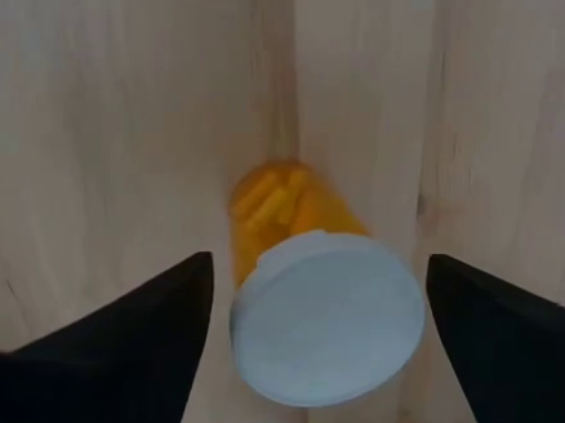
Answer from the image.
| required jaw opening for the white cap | 4.4 cm |
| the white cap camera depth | 9.1 cm |
